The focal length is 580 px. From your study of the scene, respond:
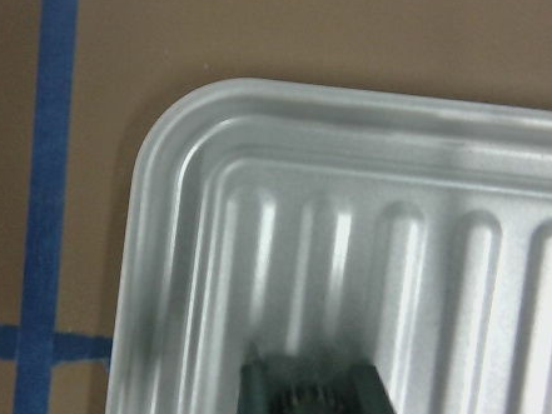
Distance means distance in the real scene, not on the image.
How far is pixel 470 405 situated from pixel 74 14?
0.489ft

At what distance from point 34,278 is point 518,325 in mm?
131

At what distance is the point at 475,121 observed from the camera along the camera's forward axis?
150 millimetres

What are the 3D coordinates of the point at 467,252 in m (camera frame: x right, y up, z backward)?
(0.050, -0.012, -0.155)

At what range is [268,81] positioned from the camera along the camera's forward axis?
14.7 centimetres

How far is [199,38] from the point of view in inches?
6.08

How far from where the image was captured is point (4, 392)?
0.16 metres

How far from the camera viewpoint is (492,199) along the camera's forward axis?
6.06 inches

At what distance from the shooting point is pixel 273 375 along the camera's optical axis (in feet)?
0.52

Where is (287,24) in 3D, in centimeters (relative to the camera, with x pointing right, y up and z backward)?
(0.3, 4.9, -15.4)

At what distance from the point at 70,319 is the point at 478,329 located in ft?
0.36

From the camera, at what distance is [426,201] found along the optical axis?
6.07 inches

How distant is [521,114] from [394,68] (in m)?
0.03

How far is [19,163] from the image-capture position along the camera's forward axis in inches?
6.18

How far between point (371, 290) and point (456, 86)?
0.192 ft

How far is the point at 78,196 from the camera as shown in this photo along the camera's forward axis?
6.20 inches

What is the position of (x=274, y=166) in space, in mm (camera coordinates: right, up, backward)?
(0, 11, -154)

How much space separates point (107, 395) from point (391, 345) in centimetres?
7.7
